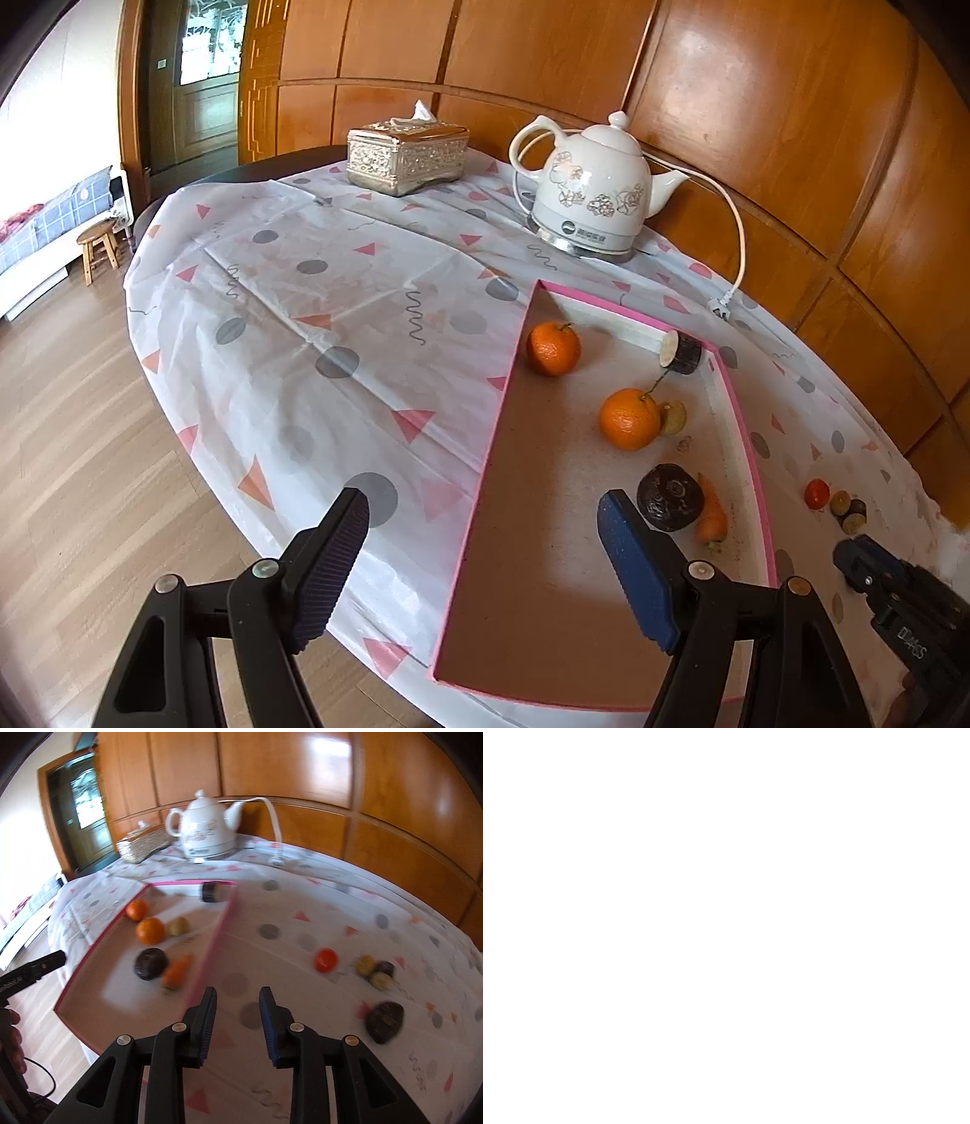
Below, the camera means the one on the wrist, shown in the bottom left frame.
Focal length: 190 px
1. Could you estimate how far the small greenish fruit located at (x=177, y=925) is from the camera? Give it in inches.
9.5
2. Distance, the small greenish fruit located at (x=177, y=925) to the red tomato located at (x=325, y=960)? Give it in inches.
7.6
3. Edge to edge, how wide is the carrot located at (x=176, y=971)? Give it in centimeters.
2.4
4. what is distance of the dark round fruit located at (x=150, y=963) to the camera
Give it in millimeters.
195
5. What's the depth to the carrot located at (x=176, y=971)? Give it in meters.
0.195
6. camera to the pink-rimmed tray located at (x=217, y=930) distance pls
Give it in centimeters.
22.0
